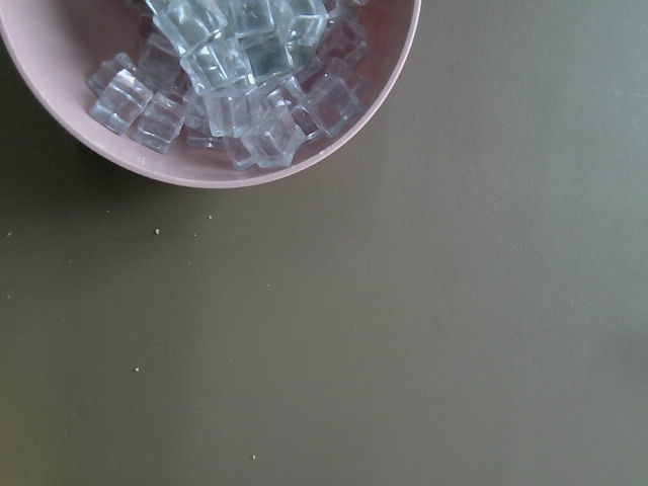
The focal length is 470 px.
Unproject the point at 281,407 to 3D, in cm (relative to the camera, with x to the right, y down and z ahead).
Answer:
(-3.2, 12.2, 34.5)

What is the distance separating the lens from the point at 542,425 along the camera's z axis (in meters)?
0.359

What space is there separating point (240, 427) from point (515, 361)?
211 mm

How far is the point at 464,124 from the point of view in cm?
32.8

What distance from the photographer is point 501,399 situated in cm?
35.5

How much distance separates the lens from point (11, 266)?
32.0 centimetres

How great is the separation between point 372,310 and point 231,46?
20.0cm

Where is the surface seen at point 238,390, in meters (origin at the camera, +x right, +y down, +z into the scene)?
(-0.063, 0.108, 0.341)

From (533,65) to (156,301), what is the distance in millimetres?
311

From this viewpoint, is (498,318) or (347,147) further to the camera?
(498,318)

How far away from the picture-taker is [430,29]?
0.319 meters

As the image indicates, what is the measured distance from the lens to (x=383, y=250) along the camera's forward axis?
33.5 cm

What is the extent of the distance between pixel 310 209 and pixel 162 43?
13.7 centimetres

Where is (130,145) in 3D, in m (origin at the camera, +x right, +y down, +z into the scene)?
(-0.104, -0.051, 0.250)

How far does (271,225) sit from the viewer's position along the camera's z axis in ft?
1.078

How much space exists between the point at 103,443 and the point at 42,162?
0.670 feet

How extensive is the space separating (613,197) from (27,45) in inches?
14.87

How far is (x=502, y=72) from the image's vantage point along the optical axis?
32.6cm

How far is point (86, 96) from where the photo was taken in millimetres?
253

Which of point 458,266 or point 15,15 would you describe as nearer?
point 15,15

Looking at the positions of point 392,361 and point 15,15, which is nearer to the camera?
point 15,15
